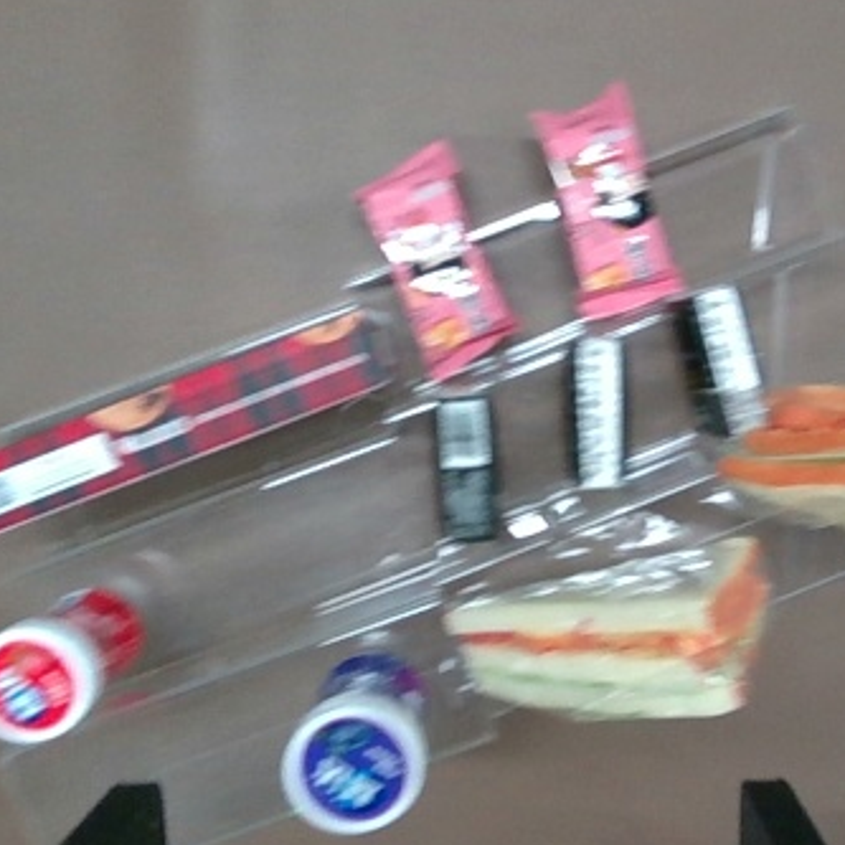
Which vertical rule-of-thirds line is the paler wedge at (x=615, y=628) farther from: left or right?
left
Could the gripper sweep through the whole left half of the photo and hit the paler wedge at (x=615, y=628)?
no
